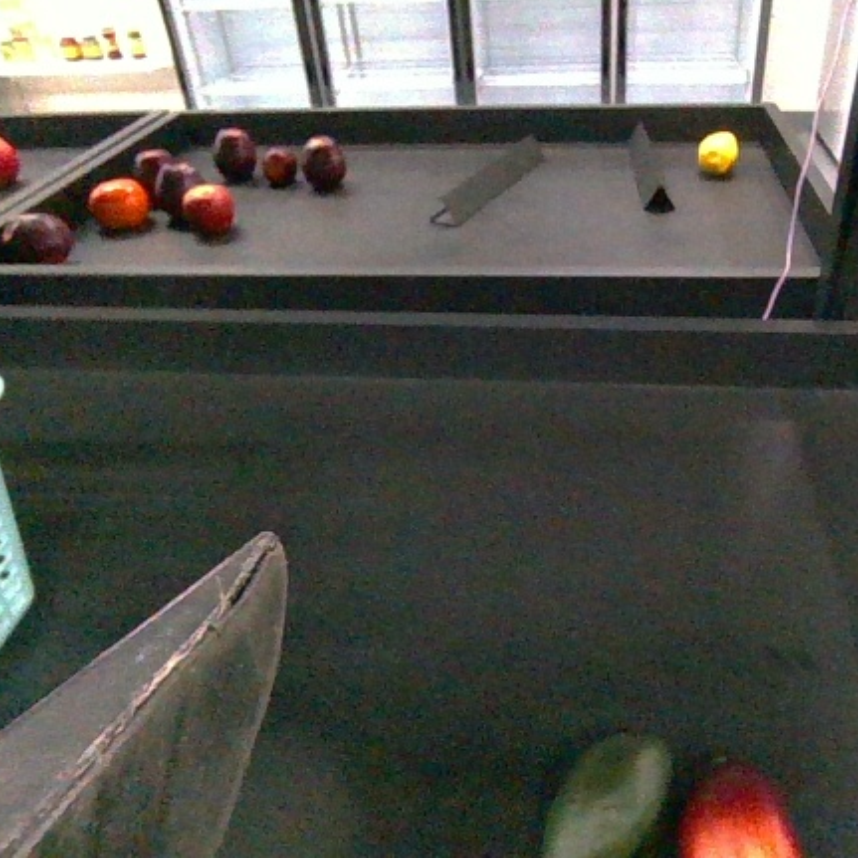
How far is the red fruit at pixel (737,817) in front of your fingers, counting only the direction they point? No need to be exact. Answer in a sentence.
To be level with the red fruit at pixel (737,817), the gripper must still advance 7 in.
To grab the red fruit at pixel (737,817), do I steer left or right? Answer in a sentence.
Aligning the TCP with the red fruit at pixel (737,817) requires a shift to the right.
